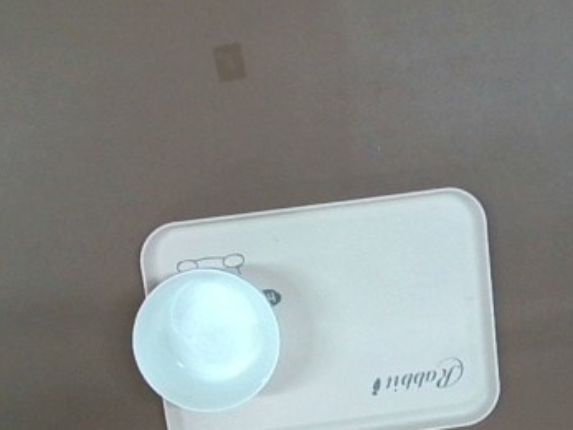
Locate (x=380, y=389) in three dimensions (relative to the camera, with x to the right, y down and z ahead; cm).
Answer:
(8.7, 16.1, 57.9)

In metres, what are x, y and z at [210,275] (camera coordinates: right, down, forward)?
(-0.063, 0.051, 0.533)

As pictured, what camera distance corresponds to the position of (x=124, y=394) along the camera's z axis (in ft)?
1.886

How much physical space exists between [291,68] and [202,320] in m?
0.230

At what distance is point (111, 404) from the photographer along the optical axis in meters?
0.575

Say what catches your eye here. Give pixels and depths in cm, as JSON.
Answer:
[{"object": "tray", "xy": [403, 295], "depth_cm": 57.4}]

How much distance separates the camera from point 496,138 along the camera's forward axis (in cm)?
56.9

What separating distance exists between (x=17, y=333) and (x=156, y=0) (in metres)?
0.314

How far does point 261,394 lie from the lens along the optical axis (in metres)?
0.577

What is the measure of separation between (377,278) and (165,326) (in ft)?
0.628

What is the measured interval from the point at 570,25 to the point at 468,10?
0.299 feet

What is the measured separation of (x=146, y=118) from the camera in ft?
1.837

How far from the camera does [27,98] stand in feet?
1.825

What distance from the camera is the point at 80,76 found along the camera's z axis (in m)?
0.556

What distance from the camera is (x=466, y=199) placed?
56.9 cm
